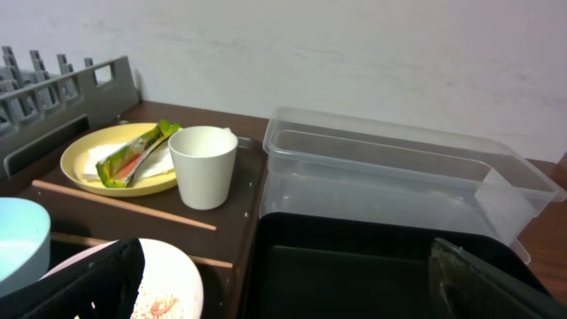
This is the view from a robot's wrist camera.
Q: If the napkin @ column 158, row 164 slid sideways at a constant speed, which way, right or left, would get it out of the photo sooner?
A: left
Q: Is the left half of the image free of the part of the napkin @ column 158, row 164?
A: no
